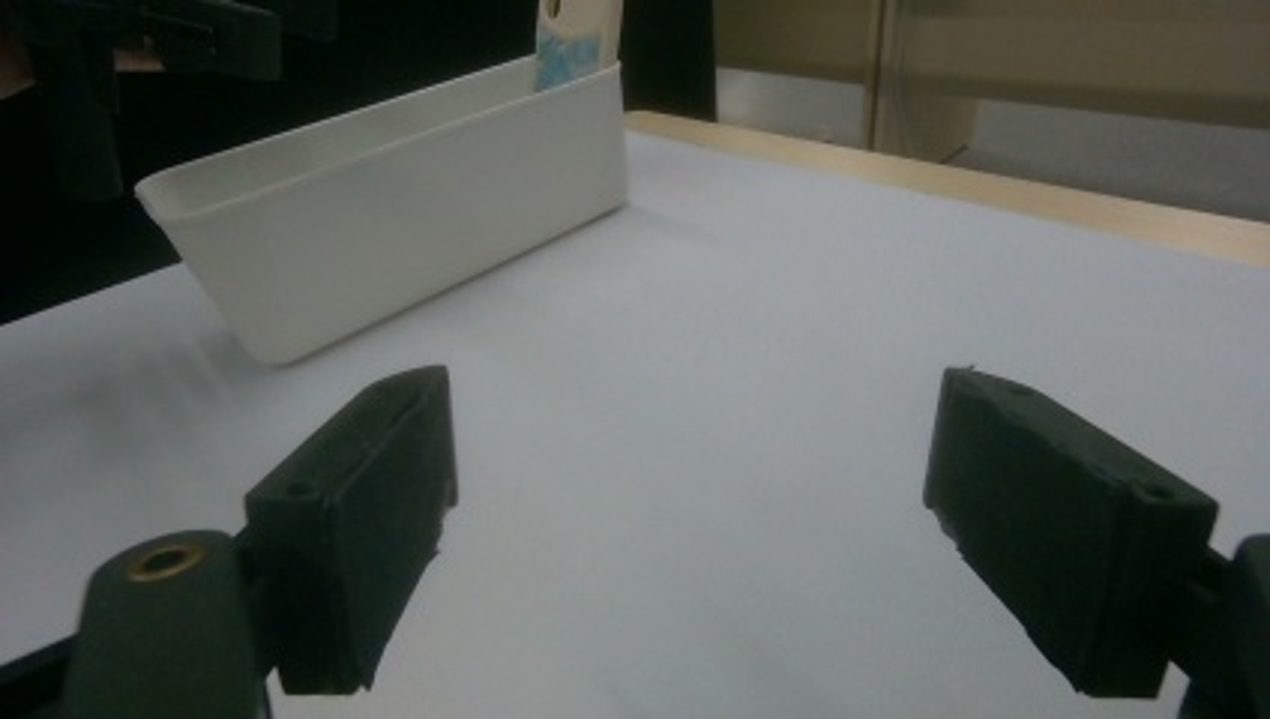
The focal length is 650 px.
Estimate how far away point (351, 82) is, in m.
0.60
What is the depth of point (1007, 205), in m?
0.44
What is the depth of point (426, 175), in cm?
35.2
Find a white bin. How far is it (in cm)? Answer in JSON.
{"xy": [345, 217], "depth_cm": 33.5}
